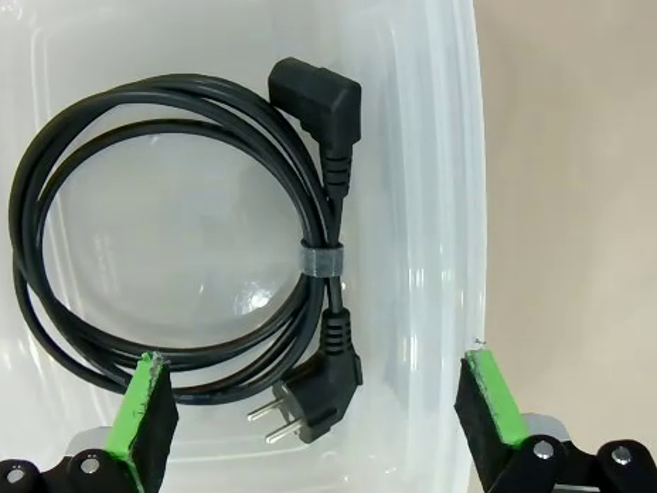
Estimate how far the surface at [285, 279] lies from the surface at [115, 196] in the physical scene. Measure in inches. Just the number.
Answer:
3.6
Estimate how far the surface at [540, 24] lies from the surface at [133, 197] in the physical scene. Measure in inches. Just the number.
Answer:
8.8
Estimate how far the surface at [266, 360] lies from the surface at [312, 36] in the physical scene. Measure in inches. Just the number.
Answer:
5.9
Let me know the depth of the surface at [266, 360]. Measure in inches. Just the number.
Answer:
9.2
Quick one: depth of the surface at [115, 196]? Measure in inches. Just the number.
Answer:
9.0
